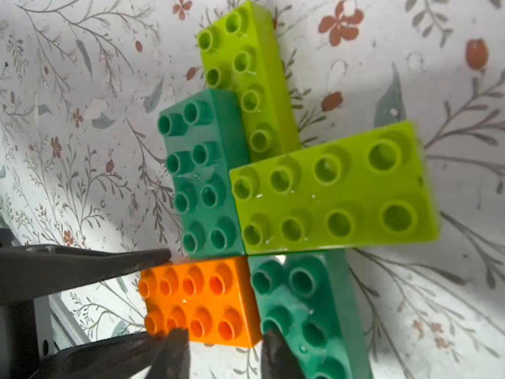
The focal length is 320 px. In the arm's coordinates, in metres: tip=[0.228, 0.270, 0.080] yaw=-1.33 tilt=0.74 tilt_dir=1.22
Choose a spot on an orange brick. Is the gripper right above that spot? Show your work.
Orange brick: at (199, 298)
Where the gripper would land: (269, 315)
Error right in the picture: about -0.032 m
Error up in the picture: about -0.003 m
Picture right, in the arm's axes = (cos(yaw), sin(yaw)) = (cos(-1.33), sin(-1.33)) = (0.238, -0.971)
Picture up, in the arm's axes = (-sin(yaw), cos(yaw)) = (0.971, 0.238)
Move = error right * picture right + error up * picture up = -0.032 * (0.238, -0.971) + (-0.003) * (0.971, 0.238) = (-0.011, 0.030) m
Target = tip + move = (0.228, 0.270) + (-0.011, 0.030) = (0.217, 0.300) m
Length of the move = sqrt((-0.011)^2 + 0.030^2) = 0.032 m
Lined up (within 0.02 m)? 0.032 >= 0.02, so no
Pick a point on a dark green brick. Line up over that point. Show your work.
Dark green brick: at (315, 332)
Where the gripper would land: (269, 315)
Error right in the picture: about 0.017 m
Error up in the picture: about -0.001 m
Picture right, in the arm's axes = (cos(yaw), sin(yaw)) = (cos(-1.33), sin(-1.33)) = (0.238, -0.971)
Picture up, in the arm's axes = (-sin(yaw), cos(yaw)) = (0.971, 0.238)
Move = error right * picture right + error up * picture up = 0.017 * (0.238, -0.971) + (-0.001) * (0.971, 0.238) = (0.003, -0.017) m
Target = tip + move = (0.228, 0.270) + (0.003, -0.017) = (0.231, 0.253) m
Length of the move = sqrt(0.003^2 + (-0.017)^2) = 0.017 m
Lined up before moving (within 0.02 m)? 0.017 < 0.02, so yes
